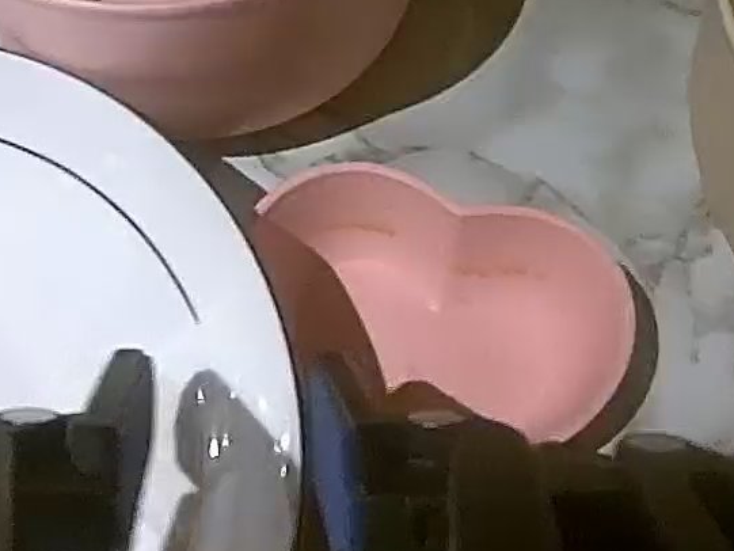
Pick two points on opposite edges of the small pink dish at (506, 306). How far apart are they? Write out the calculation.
Physical span ≈ 3.8 cm
Opposite edges: (432, 397), (467, 206)
Span in the image = sqrt((467 - 432)^2 + (397 - 206)^2) = 194 px
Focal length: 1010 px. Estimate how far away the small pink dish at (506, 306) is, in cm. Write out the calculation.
Distance from the camera = focal length * physical span / span in the image = 1010 * 3.8 / 194 = 19.8 cm
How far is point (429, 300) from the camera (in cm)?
19.3
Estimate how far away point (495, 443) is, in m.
0.090
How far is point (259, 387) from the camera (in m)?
0.156
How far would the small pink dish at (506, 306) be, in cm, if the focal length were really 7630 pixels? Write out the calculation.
Distance from the camera = focal length * physical span / span in the image = 7630 * 3.8 / 194 = 149.5 cm
